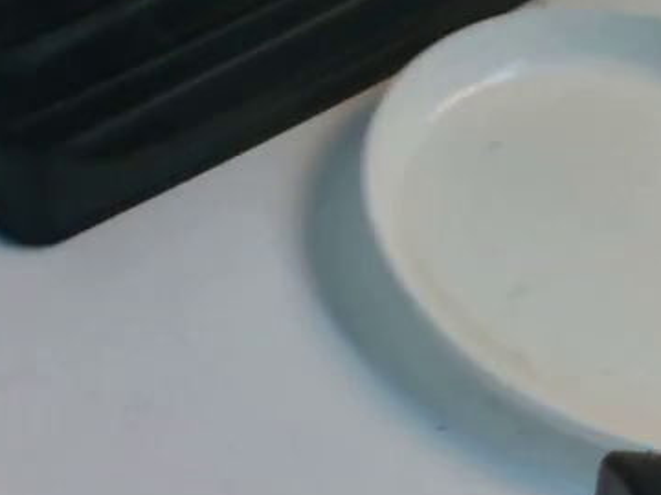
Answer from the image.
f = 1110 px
Query: What depth does the camera see the plate located at (621, 231) at? Roughly is fine. Spell it out.
Result: thirty-nine centimetres
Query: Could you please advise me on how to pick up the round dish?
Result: Grip it gently by its raised rim and keep it level as you lift.
Query: Depth check: is the point at (590, 378) in front of the point at (456, 65) from the camera's point of view?
Result: yes
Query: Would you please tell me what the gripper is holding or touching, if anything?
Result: The gripper doesn't appear to be holding anything in this view.
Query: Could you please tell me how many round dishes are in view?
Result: Just one.
